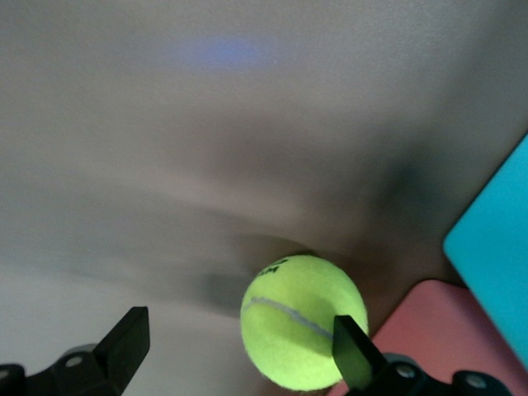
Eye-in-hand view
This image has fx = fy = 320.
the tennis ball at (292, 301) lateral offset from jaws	right by 23 mm
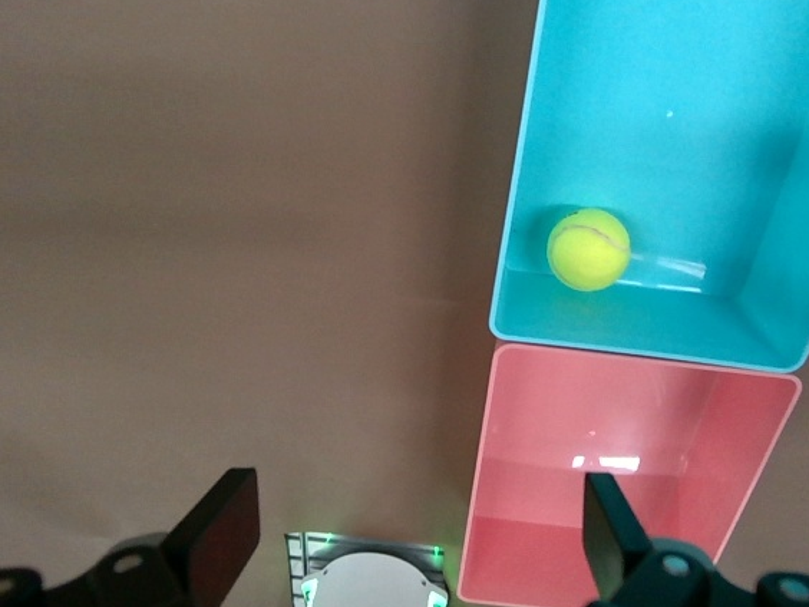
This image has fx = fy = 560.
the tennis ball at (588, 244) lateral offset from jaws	right by 110 mm
